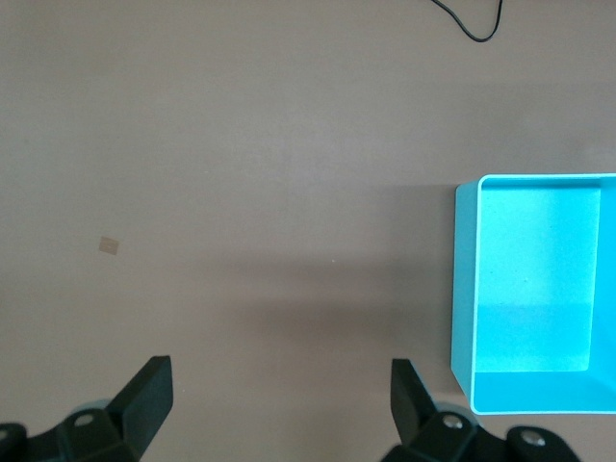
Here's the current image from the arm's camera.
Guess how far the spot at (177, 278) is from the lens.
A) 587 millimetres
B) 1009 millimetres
A
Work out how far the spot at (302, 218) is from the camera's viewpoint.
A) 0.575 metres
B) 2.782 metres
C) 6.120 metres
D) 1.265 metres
A
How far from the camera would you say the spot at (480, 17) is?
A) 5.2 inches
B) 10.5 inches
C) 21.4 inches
C
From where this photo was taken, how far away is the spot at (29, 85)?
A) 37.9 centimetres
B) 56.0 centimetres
B
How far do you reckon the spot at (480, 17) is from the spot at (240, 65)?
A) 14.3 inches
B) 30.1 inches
A
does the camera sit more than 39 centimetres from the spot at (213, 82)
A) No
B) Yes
B
